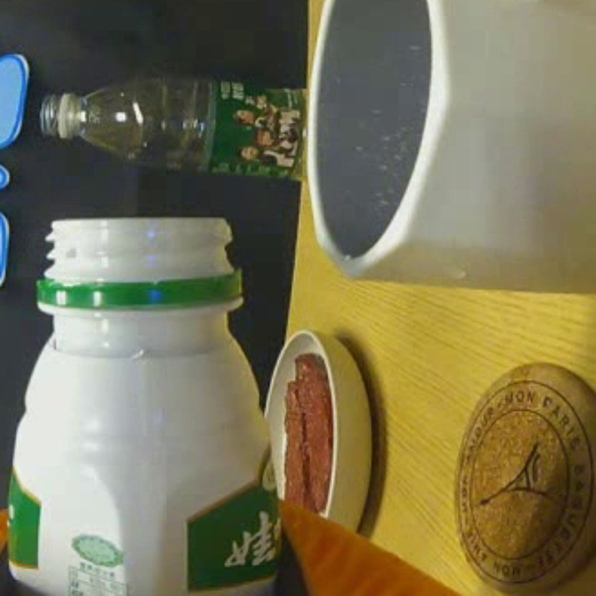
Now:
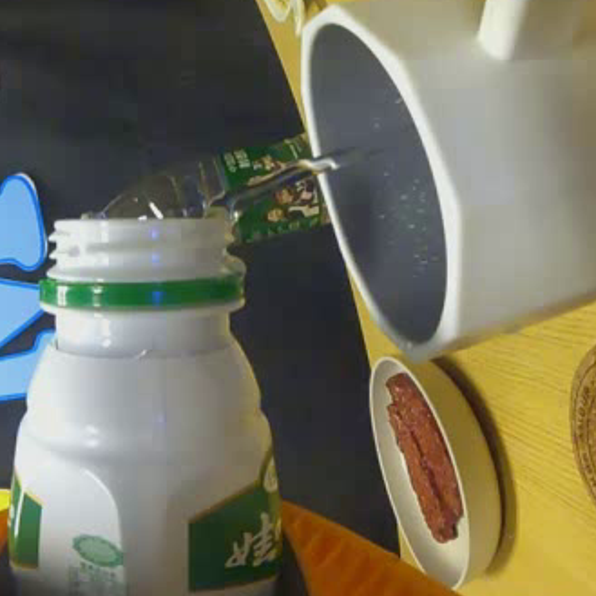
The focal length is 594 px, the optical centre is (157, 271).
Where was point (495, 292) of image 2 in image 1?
[453, 213]
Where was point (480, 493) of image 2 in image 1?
[349, 492]
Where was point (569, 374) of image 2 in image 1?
[477, 392]
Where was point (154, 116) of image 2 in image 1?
[169, 42]
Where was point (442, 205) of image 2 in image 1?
[430, 109]
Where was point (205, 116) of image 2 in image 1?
[215, 54]
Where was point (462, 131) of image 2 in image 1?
[470, 44]
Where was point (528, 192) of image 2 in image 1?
[515, 128]
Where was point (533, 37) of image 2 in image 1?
out of view
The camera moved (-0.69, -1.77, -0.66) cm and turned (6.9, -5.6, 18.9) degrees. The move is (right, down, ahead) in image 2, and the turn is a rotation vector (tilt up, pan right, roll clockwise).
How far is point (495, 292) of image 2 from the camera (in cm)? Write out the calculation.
In image 1: (453, 213)
Lens distortion: too large to triangulate
Estimated depth ≈ 8.2 cm
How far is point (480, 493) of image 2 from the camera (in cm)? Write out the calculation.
In image 1: (349, 492)
Lens distortion: too large to triangulate
Estimated depth ≈ 26.4 cm
